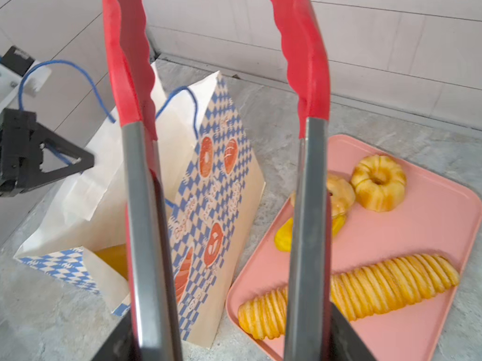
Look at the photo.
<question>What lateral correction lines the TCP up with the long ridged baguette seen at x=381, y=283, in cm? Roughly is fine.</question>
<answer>21cm to the right</answer>
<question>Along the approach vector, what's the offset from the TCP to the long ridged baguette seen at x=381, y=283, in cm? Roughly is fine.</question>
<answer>25cm</answer>
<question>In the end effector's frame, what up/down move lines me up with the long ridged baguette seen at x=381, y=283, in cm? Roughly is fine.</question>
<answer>29cm down</answer>
